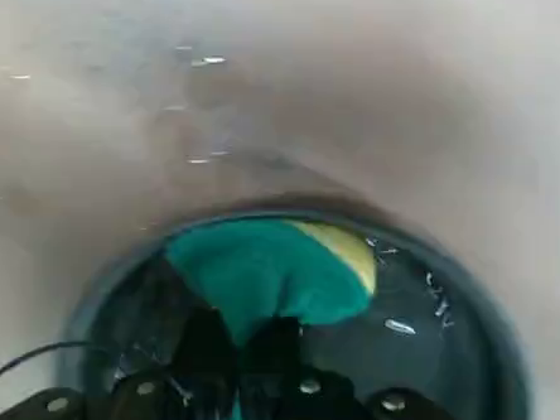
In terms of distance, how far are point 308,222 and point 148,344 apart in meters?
0.085

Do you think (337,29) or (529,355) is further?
(529,355)

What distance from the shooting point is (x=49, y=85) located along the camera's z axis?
15.9 centimetres

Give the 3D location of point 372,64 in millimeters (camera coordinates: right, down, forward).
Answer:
(29, -45, 149)

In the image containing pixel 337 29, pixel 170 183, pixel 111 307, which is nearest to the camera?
pixel 337 29

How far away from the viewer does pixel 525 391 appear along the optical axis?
18.6 cm

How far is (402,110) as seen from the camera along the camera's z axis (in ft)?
0.506

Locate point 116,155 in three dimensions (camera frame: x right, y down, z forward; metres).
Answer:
(-0.057, -0.019, 0.168)

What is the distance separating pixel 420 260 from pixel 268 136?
0.068 m

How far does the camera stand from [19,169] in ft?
0.567

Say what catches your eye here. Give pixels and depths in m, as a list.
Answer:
- green sponge [266, 274]: 0.146 m

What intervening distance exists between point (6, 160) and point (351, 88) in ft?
0.404

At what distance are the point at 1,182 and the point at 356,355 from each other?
147 millimetres

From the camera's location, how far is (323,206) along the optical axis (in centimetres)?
17.0

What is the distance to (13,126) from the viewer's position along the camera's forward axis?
0.166m

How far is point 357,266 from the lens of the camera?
0.160 meters

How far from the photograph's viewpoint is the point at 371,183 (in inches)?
6.50

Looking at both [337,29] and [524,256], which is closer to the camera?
[337,29]
